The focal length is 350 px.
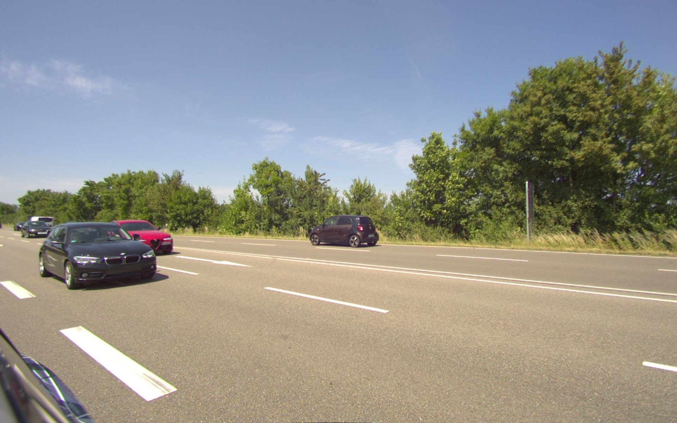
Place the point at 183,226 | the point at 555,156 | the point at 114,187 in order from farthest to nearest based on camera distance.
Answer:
1. the point at 114,187
2. the point at 183,226
3. the point at 555,156

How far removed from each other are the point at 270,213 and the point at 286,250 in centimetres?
1496

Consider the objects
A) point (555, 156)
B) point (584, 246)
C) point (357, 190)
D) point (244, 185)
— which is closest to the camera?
point (584, 246)

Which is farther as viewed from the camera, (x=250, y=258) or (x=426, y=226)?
(x=426, y=226)

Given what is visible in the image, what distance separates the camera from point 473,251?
1397cm

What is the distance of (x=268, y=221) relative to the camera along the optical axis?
31513 mm

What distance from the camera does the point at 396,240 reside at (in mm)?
15826

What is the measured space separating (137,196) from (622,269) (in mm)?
54412

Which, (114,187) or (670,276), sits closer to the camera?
(670,276)

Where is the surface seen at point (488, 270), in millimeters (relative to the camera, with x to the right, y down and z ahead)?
(4060, 1535, 9191)

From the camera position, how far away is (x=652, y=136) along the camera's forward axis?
14.7 meters

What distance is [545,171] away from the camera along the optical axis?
60.3 feet

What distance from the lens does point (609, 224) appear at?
1678 centimetres

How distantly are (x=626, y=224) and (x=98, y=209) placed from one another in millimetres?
80353

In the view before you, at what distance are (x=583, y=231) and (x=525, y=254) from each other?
5360mm

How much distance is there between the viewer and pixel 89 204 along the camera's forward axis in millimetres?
66966

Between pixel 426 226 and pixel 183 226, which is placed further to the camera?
pixel 183 226

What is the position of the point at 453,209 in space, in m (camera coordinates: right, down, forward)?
(7.29, -0.03, 21.24)

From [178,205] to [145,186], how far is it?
538 inches

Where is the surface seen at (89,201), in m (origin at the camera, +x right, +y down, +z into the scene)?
(-47.08, -1.64, 67.99)

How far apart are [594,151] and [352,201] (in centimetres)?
1700

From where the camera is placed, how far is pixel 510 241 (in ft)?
61.7

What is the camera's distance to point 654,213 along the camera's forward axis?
15309mm
